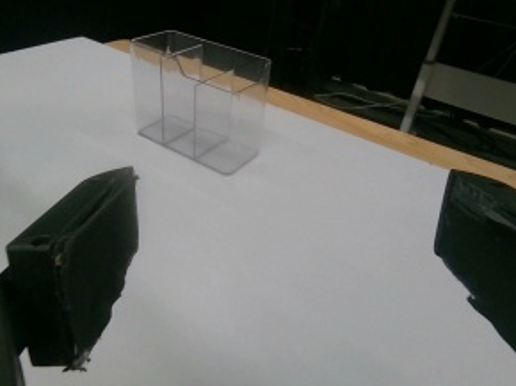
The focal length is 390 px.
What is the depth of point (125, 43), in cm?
72.9
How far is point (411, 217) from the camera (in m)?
0.348
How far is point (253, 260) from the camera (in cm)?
28.8
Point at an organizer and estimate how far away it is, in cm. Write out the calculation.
Pixel: (200, 125)
Edge pixels: (134, 82), (262, 121)
Span in the image = sqrt((262 - 134)^2 + (121 - 82)^2) = 134 px
Real span ≈ 13.4 cm
Distance from the camera = focal length * real span / span in the image = 390 * 13.4 / 134 = 39.0 cm
